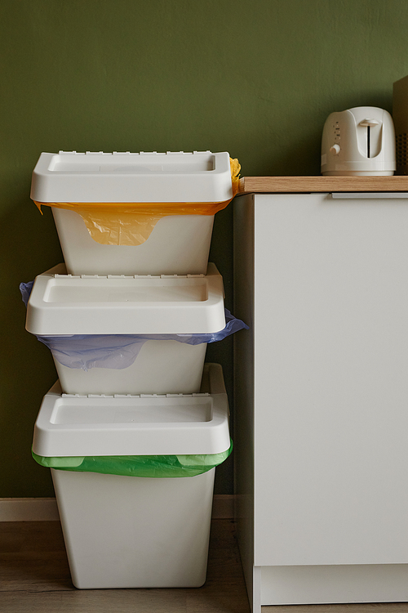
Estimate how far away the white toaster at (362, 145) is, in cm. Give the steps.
Opposite edges: (321, 143), (395, 143)
Real span: about 17.1 cm
Apparent span = 395 - 321 = 74 px
Focal length: about 500 px
Distance = focal length * real span / apparent span = 500 * 17.1 / 74 = 115.5 cm
